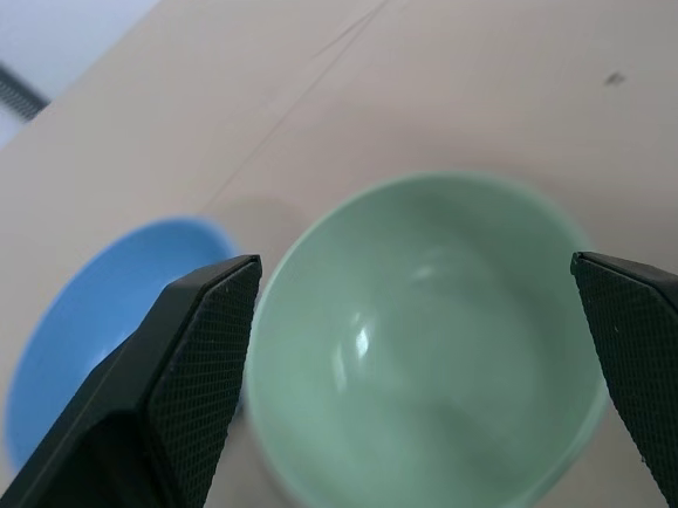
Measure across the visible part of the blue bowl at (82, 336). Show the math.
Physical size ≈ 12.6 cm
Edge pixels: (6, 412), (201, 220)
Size in the image = √((201 - 6)² + (412 - 220)²) = 274 px
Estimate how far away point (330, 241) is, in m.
0.205
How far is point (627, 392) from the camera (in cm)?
8.2
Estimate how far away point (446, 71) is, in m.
0.300
